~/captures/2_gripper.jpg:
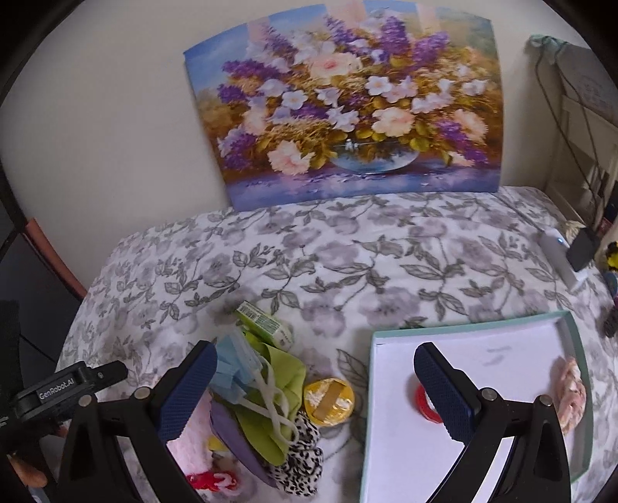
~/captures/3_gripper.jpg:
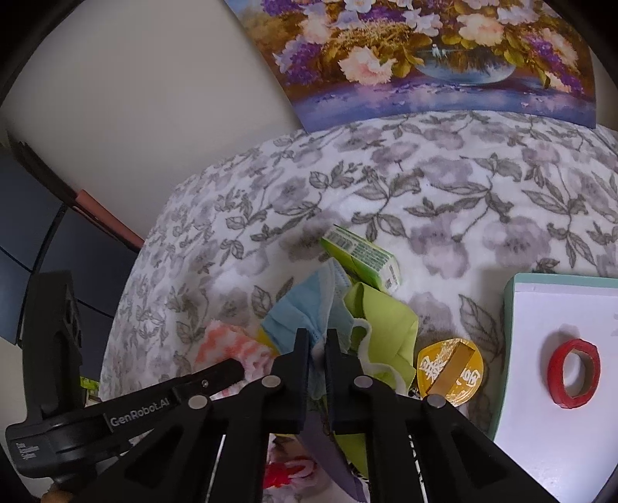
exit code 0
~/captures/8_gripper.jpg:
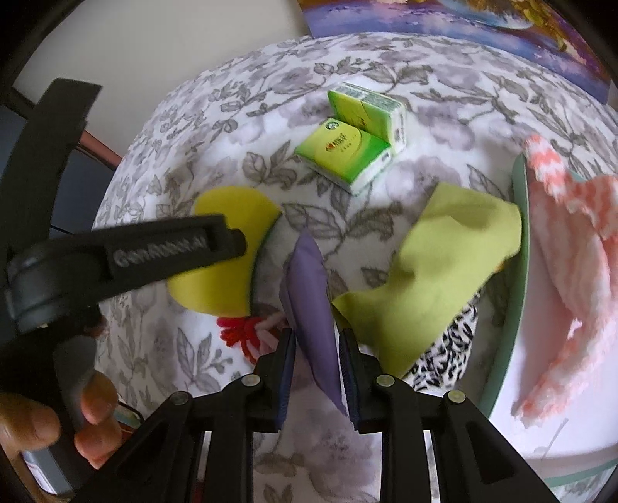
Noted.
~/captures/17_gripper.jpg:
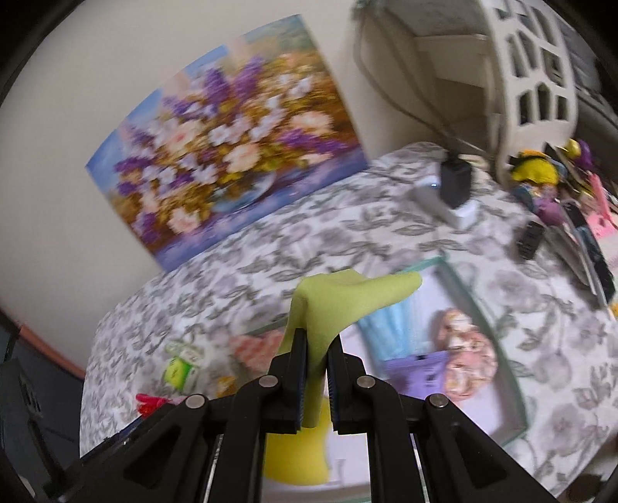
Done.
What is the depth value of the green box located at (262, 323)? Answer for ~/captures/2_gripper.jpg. 25.3 centimetres
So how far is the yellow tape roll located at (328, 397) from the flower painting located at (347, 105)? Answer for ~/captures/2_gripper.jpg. 43.4 centimetres
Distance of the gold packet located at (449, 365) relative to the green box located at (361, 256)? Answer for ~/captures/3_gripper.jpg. 10.4 centimetres
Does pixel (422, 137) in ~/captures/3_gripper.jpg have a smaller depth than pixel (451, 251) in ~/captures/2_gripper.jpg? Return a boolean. True
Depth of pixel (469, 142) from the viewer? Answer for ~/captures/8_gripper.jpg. 14.9 centimetres
